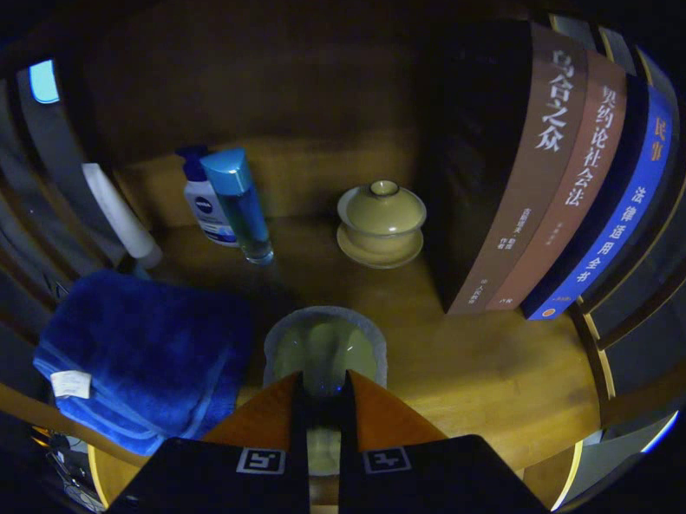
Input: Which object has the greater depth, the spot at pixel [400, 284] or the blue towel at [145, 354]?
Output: The spot at pixel [400, 284]
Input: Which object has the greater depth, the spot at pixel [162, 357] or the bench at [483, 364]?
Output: The bench at [483, 364]
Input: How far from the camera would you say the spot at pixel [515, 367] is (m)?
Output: 0.195 m
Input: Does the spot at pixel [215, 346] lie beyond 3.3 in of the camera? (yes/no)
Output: Yes
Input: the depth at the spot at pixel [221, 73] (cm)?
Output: 19.5 cm
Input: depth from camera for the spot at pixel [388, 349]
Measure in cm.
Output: 22.1 cm
